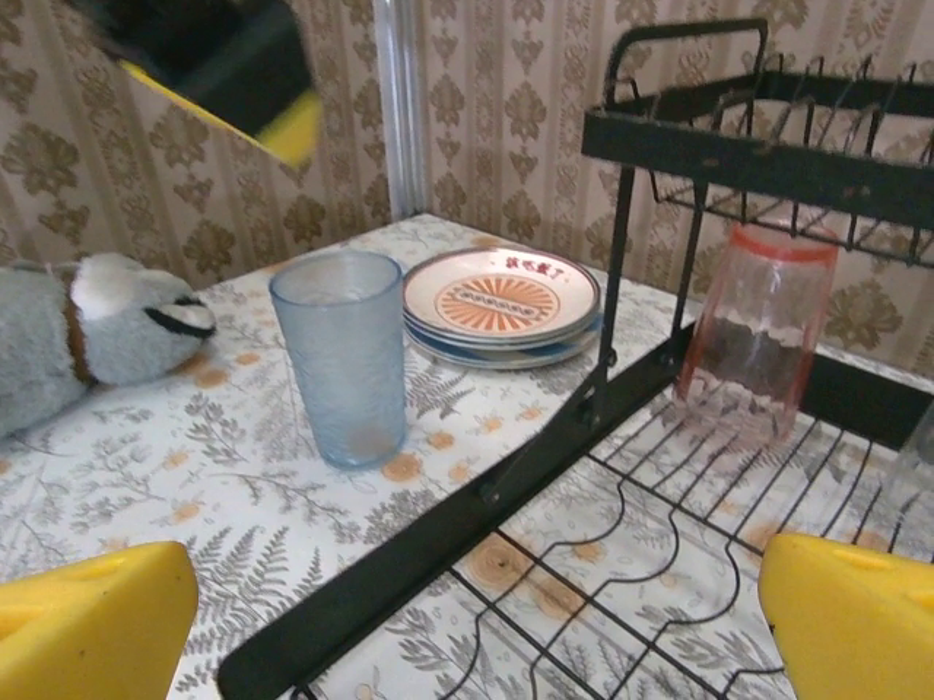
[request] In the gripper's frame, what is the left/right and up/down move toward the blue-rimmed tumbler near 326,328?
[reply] Move 3.4 in to the left and 2.4 in down.
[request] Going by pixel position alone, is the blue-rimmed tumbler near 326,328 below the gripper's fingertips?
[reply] No.
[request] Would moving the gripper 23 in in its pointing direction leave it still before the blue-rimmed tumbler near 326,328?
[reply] No
